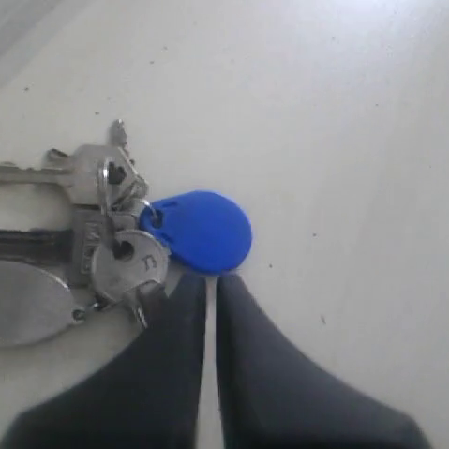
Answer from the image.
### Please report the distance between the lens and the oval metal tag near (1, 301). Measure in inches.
5.4 inches

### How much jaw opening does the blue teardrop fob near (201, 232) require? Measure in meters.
0.034 meters

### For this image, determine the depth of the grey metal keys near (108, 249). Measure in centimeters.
14.3 centimeters

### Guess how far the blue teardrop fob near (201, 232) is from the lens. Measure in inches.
6.2 inches

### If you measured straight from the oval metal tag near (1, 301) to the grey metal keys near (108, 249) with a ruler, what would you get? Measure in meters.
0.033 meters

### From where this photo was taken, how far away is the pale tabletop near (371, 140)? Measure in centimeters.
19.4 centimeters

